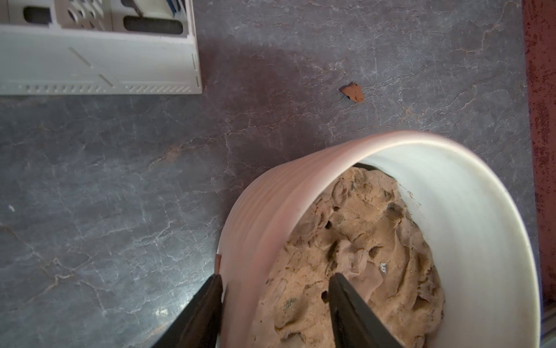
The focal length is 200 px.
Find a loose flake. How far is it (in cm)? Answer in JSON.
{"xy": [352, 92], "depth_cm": 29.3}
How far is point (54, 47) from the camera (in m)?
0.133
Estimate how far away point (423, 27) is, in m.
0.345
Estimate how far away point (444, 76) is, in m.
0.358
